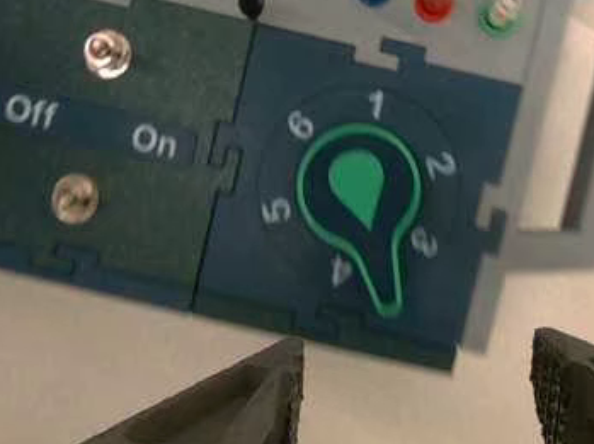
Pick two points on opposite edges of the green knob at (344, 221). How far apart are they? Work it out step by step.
Physical size ~ 3.6 cm
Edges: (307, 221), (414, 221)
Size in the image = 414 - 307 = 107 px
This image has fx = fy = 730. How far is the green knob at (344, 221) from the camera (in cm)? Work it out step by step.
Distance = focal length * physical size / size in the image = 730 * 3.6 / 107 = 24.6 cm
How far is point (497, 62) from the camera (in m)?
0.263
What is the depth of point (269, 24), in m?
0.262
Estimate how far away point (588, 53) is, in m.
0.348
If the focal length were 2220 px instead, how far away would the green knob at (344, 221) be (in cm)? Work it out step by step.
Distance = focal length * physical size / size in the image = 2220 * 3.6 / 107 = 74.7 cm
